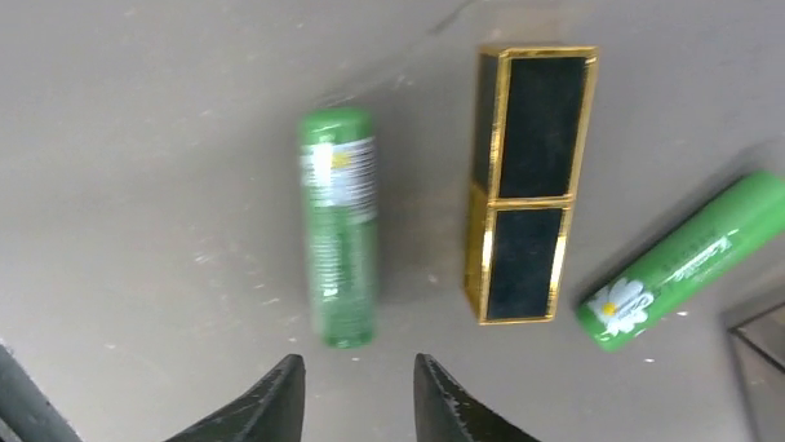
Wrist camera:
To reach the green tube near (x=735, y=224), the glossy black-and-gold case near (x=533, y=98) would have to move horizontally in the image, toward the right.
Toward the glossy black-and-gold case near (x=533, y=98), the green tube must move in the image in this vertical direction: up.
